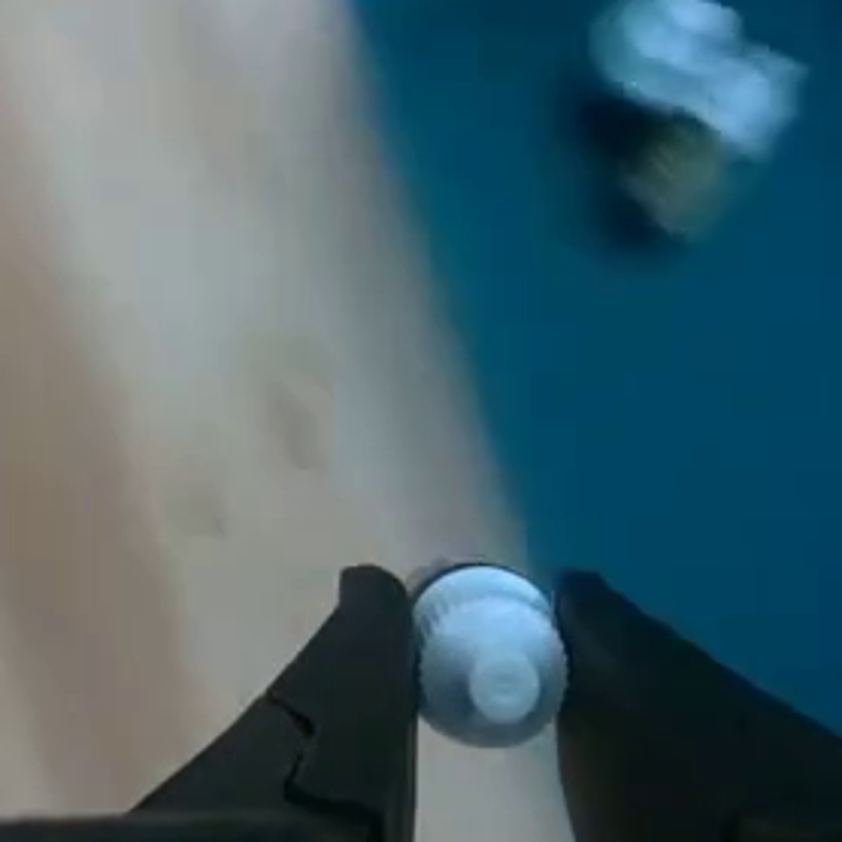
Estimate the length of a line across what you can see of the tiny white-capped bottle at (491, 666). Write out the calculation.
Physical size ~ 1.8 cm
Edges: (483, 566), (498, 747)
Size in pixels = sqrt((498 - 483)**2 + (747 - 566)**2) = 182 px
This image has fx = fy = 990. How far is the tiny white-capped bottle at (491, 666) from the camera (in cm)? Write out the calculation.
Depth = focal length * physical size / size in pixels = 990 * 1.8 / 182 = 9.8 cm
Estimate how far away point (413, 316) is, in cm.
22.1
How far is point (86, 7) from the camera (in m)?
0.214
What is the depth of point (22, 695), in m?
0.215
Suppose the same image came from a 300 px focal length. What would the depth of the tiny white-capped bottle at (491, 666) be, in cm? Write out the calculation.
Depth = focal length * physical size / size in pixels = 300 * 1.8 / 182 = 3.0 cm
